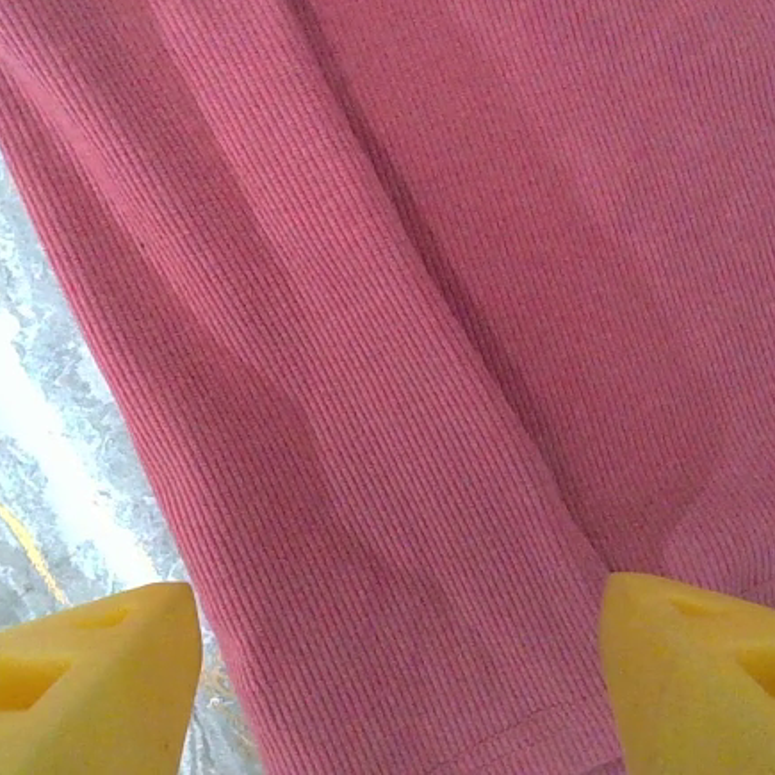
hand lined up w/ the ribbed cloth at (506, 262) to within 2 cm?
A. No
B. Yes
A
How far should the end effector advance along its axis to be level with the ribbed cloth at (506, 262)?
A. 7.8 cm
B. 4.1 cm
A
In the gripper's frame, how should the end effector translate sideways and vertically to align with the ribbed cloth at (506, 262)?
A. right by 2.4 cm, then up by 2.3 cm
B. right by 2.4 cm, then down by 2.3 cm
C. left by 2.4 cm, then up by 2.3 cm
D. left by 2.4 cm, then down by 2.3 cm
A
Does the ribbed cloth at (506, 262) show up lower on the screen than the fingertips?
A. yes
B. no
B
